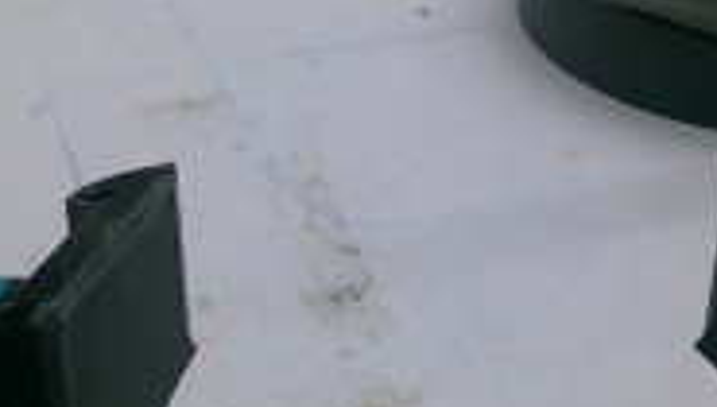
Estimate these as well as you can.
Please give distance of the surface at (133, 40) from the surface at (633, 354). (Unit: cm) Roughly is fine. Number only. -> 21
Please give distance of the surface at (199, 129) from the surface at (284, 401). (Unit: cm) Roughly is fine. Number only. -> 11
Please give distance of the surface at (687, 350) from the surface at (668, 36). (Unit: cm) Roughly is fine. Number only. -> 11
What depth does the camera see the surface at (687, 350) at? (Unit: cm) Roughly is fine. Number only. -> 20
How far from the camera would you say the surface at (284, 401) is? (Unit: cm) Roughly is fine. Number only. -> 19
